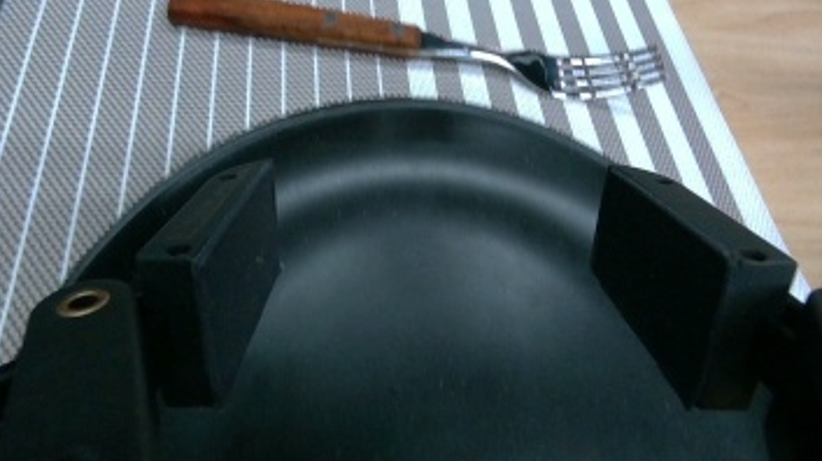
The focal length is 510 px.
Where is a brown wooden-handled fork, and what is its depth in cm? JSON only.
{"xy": [578, 77], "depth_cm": 22.4}
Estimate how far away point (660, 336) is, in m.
0.08
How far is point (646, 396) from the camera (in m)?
0.16
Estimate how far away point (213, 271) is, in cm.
7.2
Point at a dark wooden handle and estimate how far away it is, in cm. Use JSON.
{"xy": [215, 10], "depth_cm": 19.2}
